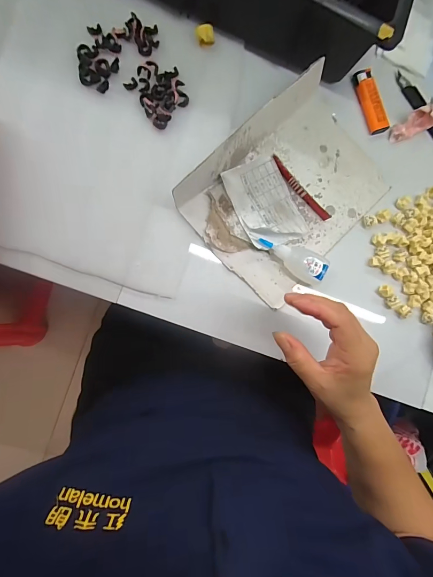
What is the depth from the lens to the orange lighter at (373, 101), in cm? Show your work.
Edge pixels: (359, 70), (380, 133)
True span parallel to the image plane ≈ 8.5 cm
Apparent span = sqrt((380 - 359)^2 + (133 - 70)^2) = 66 px
Focal length ≈ 300 px
Distance = focal length * true span / apparent span = 300 * 8.5 / 66 = 38.6 cm
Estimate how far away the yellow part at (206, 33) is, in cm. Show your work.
Edge pixels: (205, 23), (205, 46)
True span parallel to the image plane ≈ 2.6 cm
Apparent span = 46 - 23 = 23 px
Distance = focal length * true span / apparent span = 300 * 2.6 / 23 = 33.9 cm
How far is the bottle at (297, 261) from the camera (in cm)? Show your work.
Edge pixels: (259, 238), (323, 278)
True span parallel to the image plane ≈ 8.9 cm
Apparent span = sqrt((323 - 259)^2 + (278 - 238)^2) = 75 px
Distance = focal length * true span / apparent span = 300 * 8.9 / 75 = 35.6 cm
